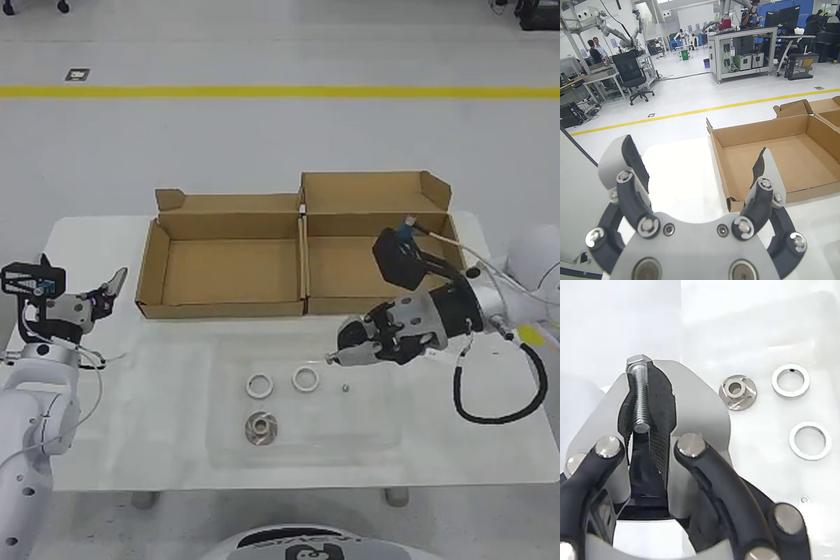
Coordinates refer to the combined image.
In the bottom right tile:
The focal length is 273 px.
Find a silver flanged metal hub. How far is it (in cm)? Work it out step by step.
Position in the image: (746, 397)
Opposite edges: (728, 377), (749, 407)
Span in the image = √((749 - 728)² + (407 - 377)²) = 37 px
Physical span ≈ 5.3 cm
Depth = focal length · physical span / span in the image = 273 · 5.3 / 37 = 39.1 cm
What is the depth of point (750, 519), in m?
0.066
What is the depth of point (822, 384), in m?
0.369
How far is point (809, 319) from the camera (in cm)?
40.9
